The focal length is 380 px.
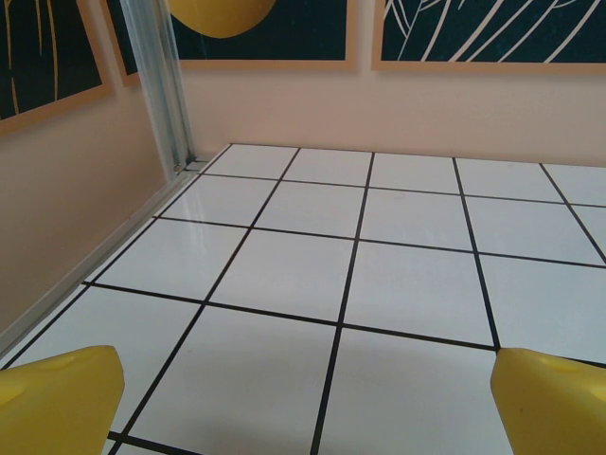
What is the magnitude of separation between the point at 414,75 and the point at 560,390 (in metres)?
0.43

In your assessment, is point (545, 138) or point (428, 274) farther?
point (545, 138)

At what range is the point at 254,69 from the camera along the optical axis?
474 millimetres

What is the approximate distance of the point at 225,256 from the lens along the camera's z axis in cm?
32.0

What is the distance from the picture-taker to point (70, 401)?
2.82 inches

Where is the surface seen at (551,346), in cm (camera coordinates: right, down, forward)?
(15.7, 7.3, 23.3)

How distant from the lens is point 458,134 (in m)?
0.46

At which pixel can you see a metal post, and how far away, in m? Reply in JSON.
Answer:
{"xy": [165, 86], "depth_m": 0.488}

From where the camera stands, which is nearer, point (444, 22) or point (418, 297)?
point (418, 297)

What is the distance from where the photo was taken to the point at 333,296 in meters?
0.28

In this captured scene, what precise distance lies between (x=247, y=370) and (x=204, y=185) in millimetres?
259

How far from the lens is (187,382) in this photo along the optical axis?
0.22m

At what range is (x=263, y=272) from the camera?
30.2 centimetres

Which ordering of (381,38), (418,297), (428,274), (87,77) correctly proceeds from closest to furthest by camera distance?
(418,297) < (428,274) < (87,77) < (381,38)

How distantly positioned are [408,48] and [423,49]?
17mm

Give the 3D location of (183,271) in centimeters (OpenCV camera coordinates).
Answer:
(-9.6, 3.4, 30.5)

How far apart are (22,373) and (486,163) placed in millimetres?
486

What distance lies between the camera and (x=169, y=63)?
18.92 inches
